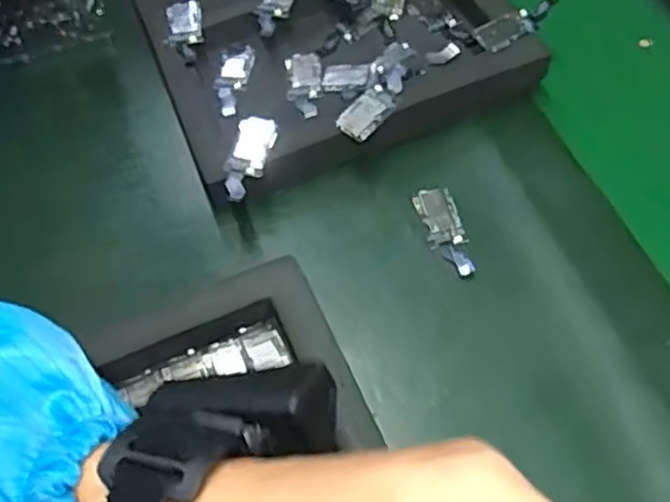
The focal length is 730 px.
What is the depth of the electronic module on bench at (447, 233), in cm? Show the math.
Edges: (427, 189), (466, 278)
Physical size ≈ 5.5 cm
Size in pixels = √((466 − 427)² + (278 − 189)²) = 97 px
Distance = focal length × physical size / size in pixels = 730 × 5.5 / 97 = 41.4 cm
